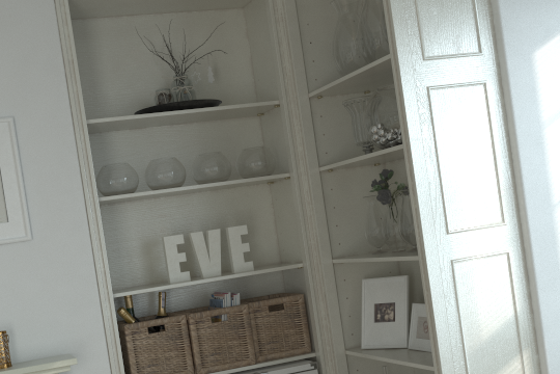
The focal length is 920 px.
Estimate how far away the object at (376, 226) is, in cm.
401.8
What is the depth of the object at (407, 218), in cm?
371.6
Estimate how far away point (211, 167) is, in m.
4.07
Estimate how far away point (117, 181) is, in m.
3.94
